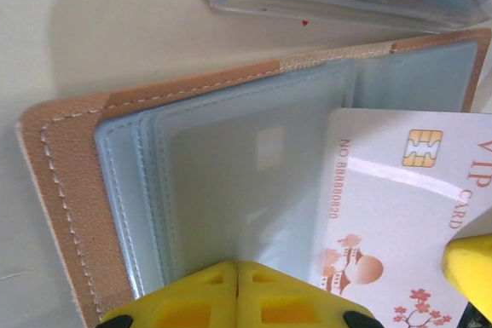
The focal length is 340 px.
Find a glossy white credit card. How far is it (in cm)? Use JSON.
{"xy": [385, 205], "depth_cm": 10.5}
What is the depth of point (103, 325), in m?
0.060
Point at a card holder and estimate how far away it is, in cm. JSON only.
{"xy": [61, 180], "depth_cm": 6.6}
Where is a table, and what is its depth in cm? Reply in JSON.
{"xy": [27, 35], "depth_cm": 5.8}
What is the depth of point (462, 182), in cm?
9.7
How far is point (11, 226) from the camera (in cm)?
6.7
